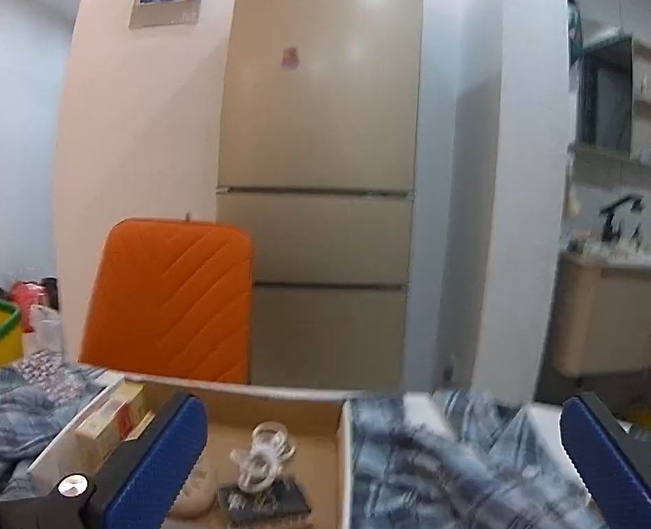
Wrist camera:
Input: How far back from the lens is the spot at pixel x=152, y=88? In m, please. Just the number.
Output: 1.504
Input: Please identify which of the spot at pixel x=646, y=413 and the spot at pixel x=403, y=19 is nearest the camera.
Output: spot at pixel x=403, y=19
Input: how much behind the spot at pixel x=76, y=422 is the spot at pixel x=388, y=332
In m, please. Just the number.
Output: 0.828
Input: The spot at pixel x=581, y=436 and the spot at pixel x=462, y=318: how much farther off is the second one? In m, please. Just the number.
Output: 1.297
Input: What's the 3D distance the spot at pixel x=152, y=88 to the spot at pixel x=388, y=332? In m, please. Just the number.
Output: 1.297
